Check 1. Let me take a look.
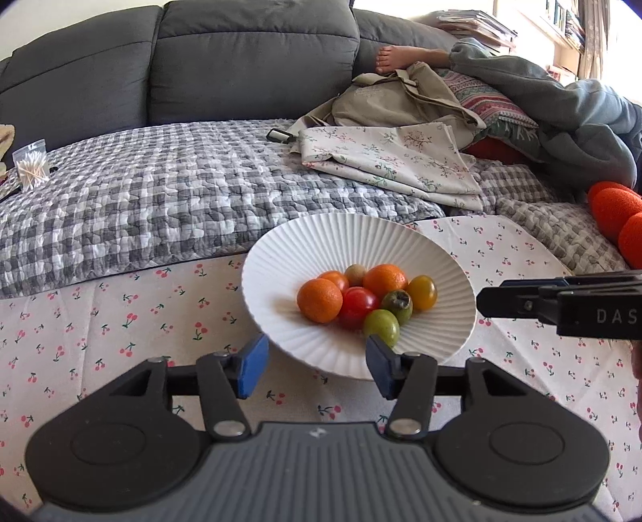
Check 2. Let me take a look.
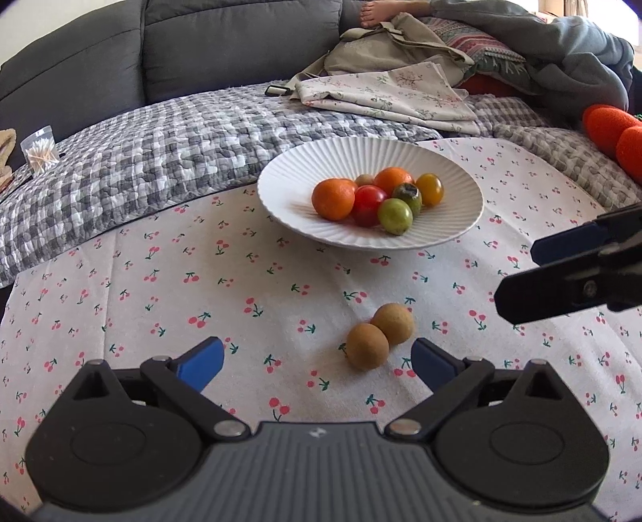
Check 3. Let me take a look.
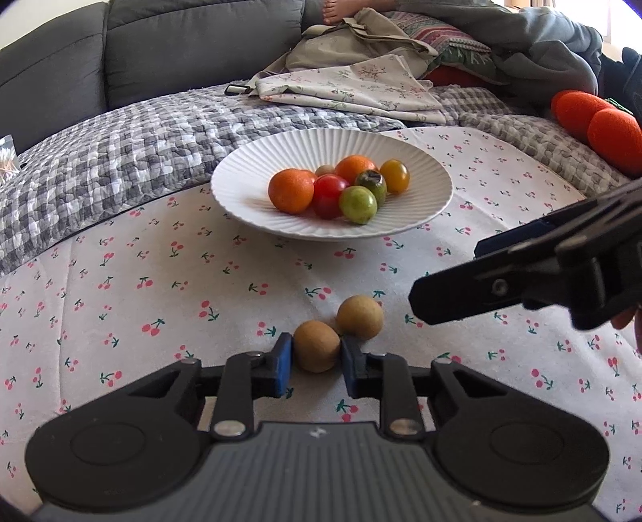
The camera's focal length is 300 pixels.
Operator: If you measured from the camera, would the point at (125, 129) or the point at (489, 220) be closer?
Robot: In the comparison between the point at (125, 129) and the point at (489, 220), the closer to the camera is the point at (489, 220).
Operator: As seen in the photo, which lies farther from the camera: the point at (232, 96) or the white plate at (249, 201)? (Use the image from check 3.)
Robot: Comparing the white plate at (249, 201) and the point at (232, 96), the more distant object is the point at (232, 96).
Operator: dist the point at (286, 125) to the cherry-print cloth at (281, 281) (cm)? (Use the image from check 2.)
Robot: distance from the point at (286, 125) to the cherry-print cloth at (281, 281) is roughly 24.6 cm
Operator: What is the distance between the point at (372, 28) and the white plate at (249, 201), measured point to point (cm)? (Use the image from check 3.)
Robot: The distance of the point at (372, 28) from the white plate at (249, 201) is about 68.0 cm.
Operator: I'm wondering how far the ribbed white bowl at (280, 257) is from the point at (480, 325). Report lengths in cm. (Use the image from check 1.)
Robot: The straight-line distance between the point at (480, 325) and the ribbed white bowl at (280, 257) is 22.4 cm.
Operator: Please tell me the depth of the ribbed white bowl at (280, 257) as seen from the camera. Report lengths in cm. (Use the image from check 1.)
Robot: The estimated depth of the ribbed white bowl at (280, 257) from the camera is 29.5 cm.
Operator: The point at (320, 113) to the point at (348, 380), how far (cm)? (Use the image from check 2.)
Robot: The actual distance between the point at (320, 113) and the point at (348, 380) is close to 37.3 cm.
